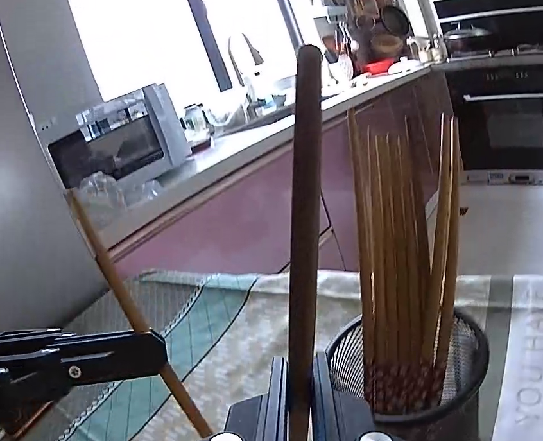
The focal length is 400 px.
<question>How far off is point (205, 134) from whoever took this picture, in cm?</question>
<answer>~140.0 centimetres</answer>
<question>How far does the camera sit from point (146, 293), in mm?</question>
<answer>~574 millimetres</answer>
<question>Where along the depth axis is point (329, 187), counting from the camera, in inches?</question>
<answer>~51.7 inches</answer>
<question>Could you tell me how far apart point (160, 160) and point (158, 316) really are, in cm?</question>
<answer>~58.7 centimetres</answer>
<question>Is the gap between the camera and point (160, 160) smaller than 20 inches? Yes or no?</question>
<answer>no</answer>
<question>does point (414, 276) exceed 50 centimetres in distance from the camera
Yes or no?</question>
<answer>no</answer>
